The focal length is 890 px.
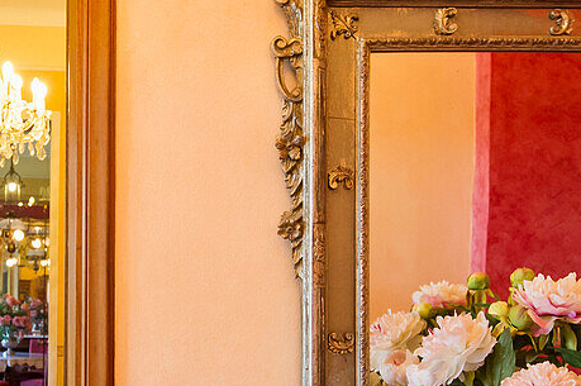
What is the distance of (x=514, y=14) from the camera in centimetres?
179

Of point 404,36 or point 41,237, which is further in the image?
point 41,237

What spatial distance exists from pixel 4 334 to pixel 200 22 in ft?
34.0

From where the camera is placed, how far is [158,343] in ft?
5.38

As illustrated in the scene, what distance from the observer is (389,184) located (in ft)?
5.65

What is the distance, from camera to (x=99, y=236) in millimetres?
1605

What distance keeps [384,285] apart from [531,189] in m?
0.34

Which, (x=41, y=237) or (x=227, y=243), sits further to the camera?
(x=41, y=237)

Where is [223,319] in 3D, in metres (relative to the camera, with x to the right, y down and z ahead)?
(-0.13, 0.24, 1.67)

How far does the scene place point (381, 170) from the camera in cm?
172

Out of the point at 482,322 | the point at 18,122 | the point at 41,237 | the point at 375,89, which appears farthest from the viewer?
the point at 41,237

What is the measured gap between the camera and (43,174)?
34.8 ft

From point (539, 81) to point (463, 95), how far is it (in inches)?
5.7

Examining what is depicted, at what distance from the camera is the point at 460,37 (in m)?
1.76

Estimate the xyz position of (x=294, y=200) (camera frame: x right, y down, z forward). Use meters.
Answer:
(0.00, 0.02, 1.67)

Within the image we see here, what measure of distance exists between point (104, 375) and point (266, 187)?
0.46 metres

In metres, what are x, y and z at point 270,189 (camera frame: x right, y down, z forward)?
(-0.04, -0.01, 1.70)

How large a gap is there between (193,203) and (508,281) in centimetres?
60

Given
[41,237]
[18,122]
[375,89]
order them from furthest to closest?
[41,237] > [18,122] > [375,89]

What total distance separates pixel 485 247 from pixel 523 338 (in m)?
0.28

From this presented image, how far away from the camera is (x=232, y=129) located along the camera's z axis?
1700 millimetres

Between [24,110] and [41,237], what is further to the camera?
[41,237]

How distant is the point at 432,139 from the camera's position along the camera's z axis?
1755 mm
